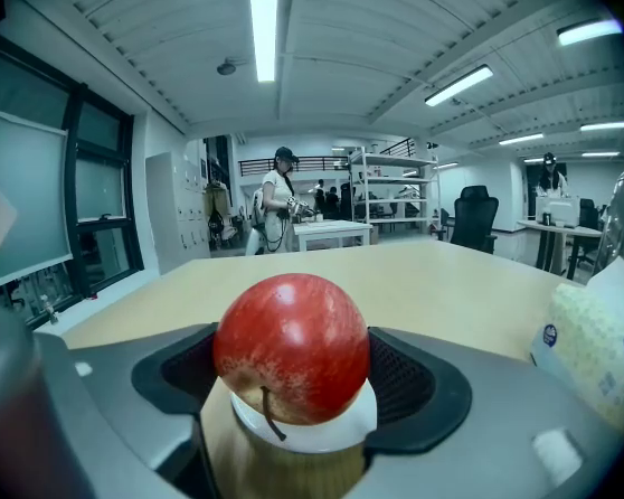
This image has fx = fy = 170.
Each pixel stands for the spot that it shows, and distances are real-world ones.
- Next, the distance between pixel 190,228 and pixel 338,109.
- 10.7 feet
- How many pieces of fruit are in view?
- Just one
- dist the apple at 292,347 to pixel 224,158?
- 20.4 feet
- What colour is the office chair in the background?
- The office chair is black.
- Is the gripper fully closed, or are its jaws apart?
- Jaws apart, around an object
